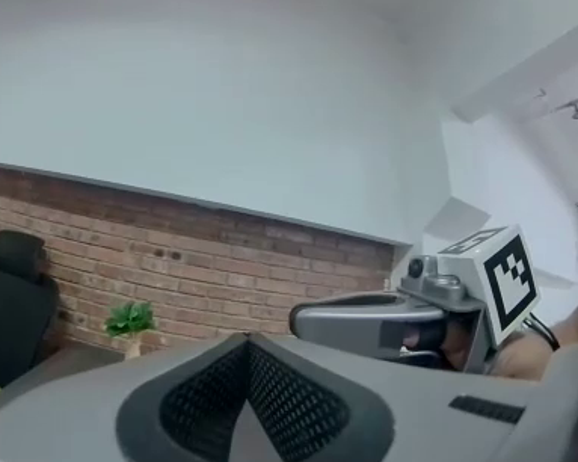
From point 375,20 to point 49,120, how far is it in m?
2.14

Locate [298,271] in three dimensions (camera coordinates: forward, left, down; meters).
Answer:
(1.035, -0.043, 0.181)

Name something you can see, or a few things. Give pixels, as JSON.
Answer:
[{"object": "black office chair", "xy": [8, 301]}]

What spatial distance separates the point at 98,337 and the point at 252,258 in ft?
2.50

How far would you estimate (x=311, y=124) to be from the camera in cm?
96.8

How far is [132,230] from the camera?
0.80m

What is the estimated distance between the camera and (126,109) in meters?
0.69

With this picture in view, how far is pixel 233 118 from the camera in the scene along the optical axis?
0.84 meters

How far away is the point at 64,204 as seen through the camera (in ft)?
2.27

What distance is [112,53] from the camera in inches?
26.38

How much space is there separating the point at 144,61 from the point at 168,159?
0.53m

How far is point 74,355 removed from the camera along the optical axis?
565mm

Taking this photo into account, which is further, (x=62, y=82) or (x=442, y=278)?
(x=62, y=82)

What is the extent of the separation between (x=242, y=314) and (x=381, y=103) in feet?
4.25

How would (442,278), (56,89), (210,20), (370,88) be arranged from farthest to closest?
(370,88) > (210,20) > (56,89) > (442,278)

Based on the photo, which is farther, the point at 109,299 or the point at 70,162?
the point at 109,299

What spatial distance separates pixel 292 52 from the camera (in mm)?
985

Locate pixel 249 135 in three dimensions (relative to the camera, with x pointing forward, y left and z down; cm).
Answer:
(86.3, 15.0, -39.0)
